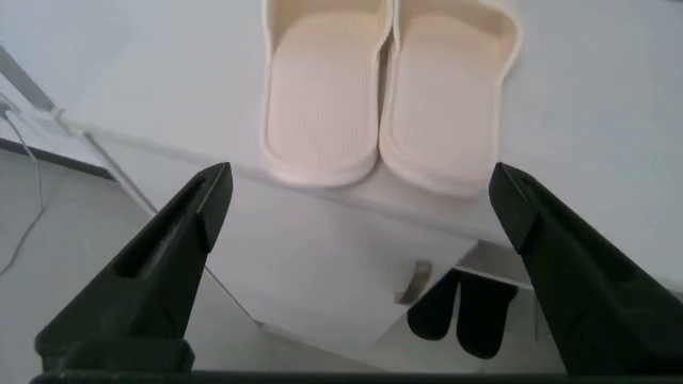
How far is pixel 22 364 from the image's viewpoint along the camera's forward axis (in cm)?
94.6

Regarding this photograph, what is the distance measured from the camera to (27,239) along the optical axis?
3.721 feet

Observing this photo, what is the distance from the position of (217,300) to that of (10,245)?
73.7 cm

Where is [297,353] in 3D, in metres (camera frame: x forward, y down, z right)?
(0.945, 0.444, -0.119)

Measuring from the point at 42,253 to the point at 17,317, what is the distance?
0.645ft

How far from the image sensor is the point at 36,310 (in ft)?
3.345

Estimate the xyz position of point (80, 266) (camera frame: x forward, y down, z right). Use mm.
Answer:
(1084, 237, -820)

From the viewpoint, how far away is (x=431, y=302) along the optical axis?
65.4cm

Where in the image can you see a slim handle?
[412,283]

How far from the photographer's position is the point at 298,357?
3.085ft

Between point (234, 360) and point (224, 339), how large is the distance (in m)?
0.062

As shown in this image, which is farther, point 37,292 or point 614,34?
point 37,292

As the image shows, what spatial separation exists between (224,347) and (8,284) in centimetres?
72.8

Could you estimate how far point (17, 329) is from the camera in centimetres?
99.5

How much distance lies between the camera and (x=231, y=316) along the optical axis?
999 mm

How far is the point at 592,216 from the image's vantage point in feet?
0.837
